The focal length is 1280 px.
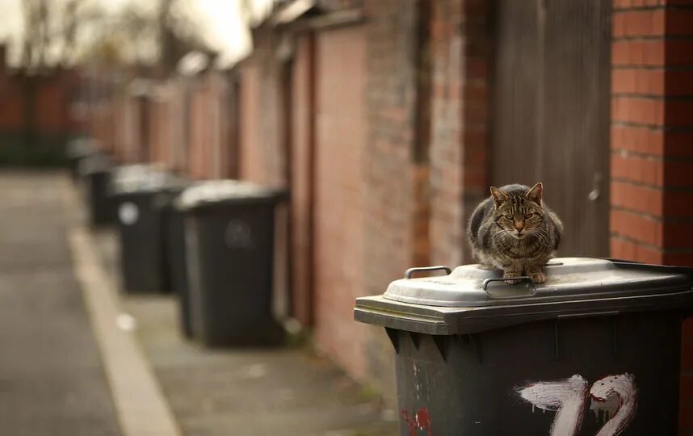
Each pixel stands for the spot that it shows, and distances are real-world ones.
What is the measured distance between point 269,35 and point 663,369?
30.4 ft

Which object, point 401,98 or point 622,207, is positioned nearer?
point 622,207

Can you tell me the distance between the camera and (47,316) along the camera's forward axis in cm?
1288

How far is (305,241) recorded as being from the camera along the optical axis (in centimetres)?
1127

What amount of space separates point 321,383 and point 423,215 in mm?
1844

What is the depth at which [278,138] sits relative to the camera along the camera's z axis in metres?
12.4

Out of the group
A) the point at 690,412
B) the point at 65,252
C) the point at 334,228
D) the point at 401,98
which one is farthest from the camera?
the point at 65,252

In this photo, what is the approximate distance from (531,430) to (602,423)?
9.6 inches

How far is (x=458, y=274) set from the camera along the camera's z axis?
14.2 feet

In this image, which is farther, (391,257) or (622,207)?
(391,257)

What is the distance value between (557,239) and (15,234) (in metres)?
18.7

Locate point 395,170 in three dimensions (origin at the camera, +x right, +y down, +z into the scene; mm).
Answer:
(325, -315, 8500)

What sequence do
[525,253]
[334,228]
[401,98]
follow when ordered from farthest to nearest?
[334,228] → [401,98] → [525,253]

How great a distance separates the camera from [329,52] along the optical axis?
10.5 meters

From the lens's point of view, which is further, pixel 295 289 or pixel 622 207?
pixel 295 289

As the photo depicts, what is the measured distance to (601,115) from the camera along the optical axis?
5.62 m

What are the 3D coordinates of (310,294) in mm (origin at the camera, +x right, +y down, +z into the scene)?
(-315, 669, 11195)

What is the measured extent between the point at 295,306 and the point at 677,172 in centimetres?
703

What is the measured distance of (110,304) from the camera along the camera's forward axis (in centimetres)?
1372

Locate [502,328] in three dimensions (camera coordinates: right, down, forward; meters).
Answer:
(0.49, 0.35, 4.00)

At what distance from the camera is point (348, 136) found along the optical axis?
9.86 m

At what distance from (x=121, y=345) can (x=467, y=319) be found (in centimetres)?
752

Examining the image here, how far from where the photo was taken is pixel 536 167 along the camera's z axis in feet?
21.5
